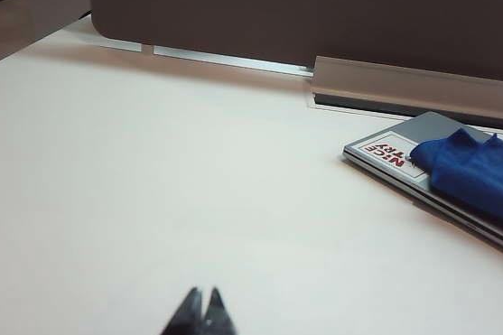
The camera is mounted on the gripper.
Left/right offset of the blue rag seen at x=481, y=176 with respect to the end effector? Round it. Write numbers in words. Twenty-four centimetres right
how far forward must the claw go to be level with the white-and-red sticker seen at x=391, y=153
Round it. Write numbers in words. Thirty-seven centimetres
How far is it, along the gripper's heading, from the fingertips to the blue rag seen at x=481, y=176? Round it. Write numbers in words. Twenty-eight centimetres
Lateral offset, tool tip to the white-and-red sticker seen at x=391, y=153? Round it. Write numbers in words. Eighteen centimetres right
